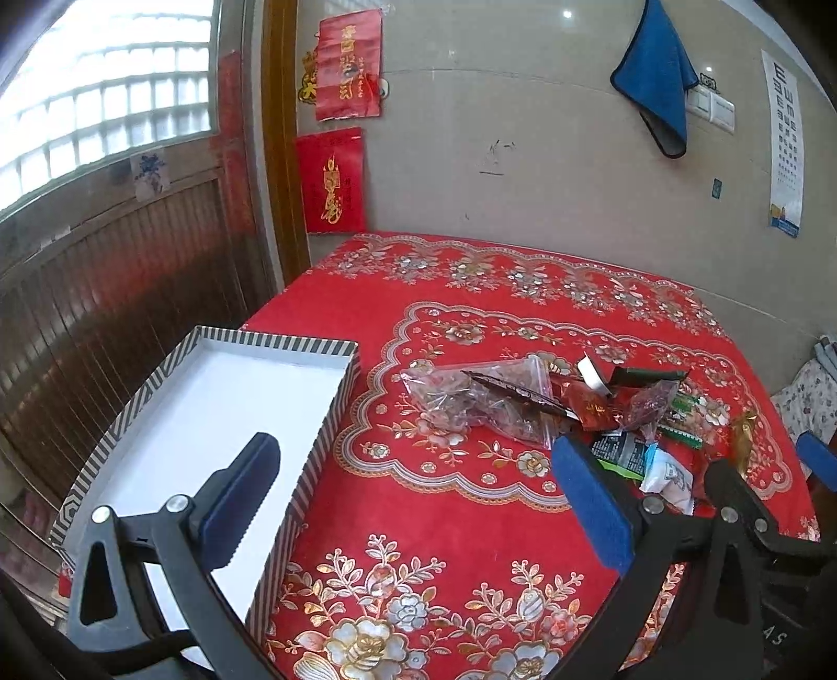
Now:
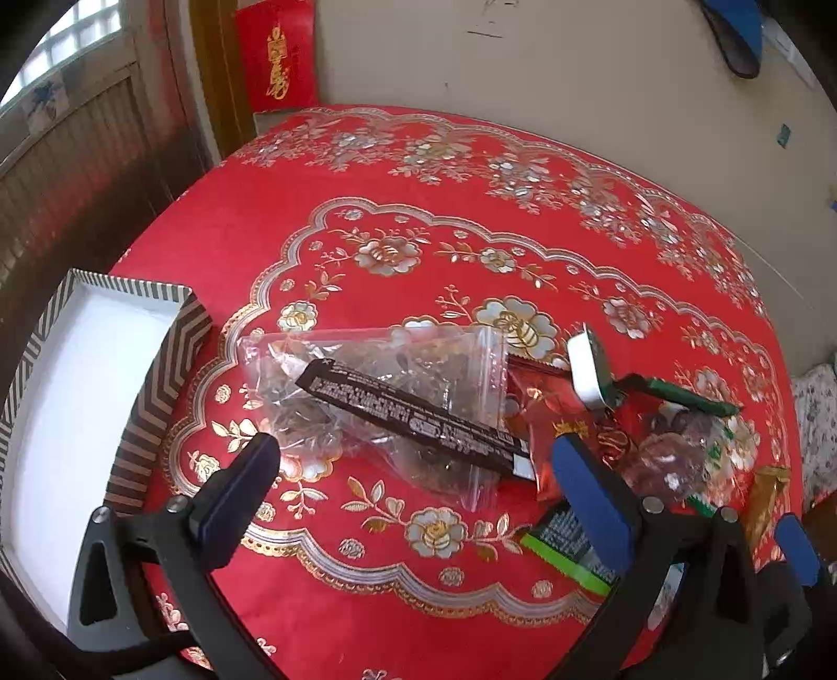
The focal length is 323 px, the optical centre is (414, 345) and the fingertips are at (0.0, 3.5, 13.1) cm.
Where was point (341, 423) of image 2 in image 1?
[475, 406]
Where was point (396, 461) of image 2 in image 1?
[506, 422]
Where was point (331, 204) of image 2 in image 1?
[416, 306]
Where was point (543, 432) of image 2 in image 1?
[577, 400]
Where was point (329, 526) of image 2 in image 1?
[472, 468]
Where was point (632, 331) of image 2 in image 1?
[616, 360]
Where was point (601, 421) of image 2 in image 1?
[607, 400]
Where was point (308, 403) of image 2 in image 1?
[456, 397]
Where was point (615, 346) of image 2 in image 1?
[606, 367]
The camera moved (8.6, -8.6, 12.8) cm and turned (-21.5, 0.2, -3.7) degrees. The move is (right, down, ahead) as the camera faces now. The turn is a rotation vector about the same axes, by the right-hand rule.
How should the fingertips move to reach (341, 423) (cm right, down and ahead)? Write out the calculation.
Same point in image 1: (475, 406)
Lens distortion: small
Without the rotation = (475, 406) rotated by (21.5, -0.2, 3.7) degrees = (474, 287)
Shift in y = 287 - 423 = -136 px
Pixels from centre = 287 - 345 = -58 px
Depth = (focal length * move down - pixels from centre * move ahead) / shift = (323 * (-8.6) - (-58) * 12.8) / (-136) = (-2777.8 - (-742.4)) / (-136) = -2035.4 / (-136) = 15.0 cm
Right of the camera ~ -3.6 cm
Down from the camera ~ 3.8 cm
Offset = (right, down, depth) - fingertips = (-3.6, 3.8, 15.0) - (0.0, 3.5, 13.1) = (-3.6, 0.3, 1.9) cm
Between the fingers? no
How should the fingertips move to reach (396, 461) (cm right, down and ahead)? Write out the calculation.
Same point in image 1: (506, 422)
Lens distortion: small
Without the rotation = (506, 422) rotated by (21.5, -0.2, 3.7) degrees = (502, 305)
Shift in y = 305 - 461 = -156 px
Pixels from centre = 305 - 345 = -40 px
Depth = (focal length * move down - pixels from centre * move ahead) / shift = (323 * (-8.6) - (-40) * 12.8) / (-156) = (-2777.8 - (-512)) / (-156) = -2265.8 / (-156) = 14.5 cm
Right of the camera ~ -0.9 cm
Down from the camera ~ 5.5 cm
Offset = (right, down, depth) - fingertips = (-0.9, 5.5, 14.5) - (0.0, 3.5, 13.1) = (-0.9, 2.0, 1.4) cm
Between the fingers? no
